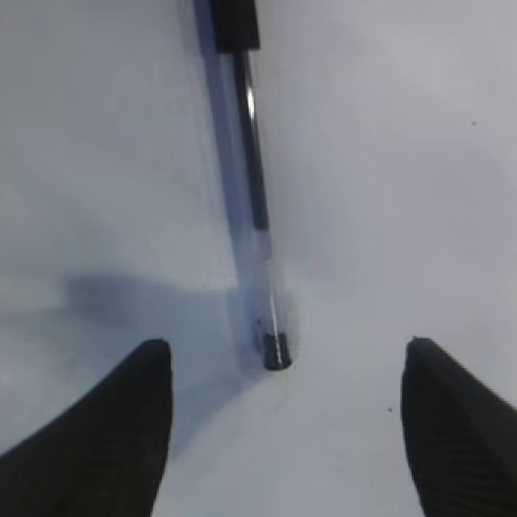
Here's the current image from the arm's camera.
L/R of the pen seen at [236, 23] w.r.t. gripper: Left.
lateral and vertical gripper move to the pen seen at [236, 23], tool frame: 1 cm left; 7 cm up.
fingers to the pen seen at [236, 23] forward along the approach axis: 3 cm.
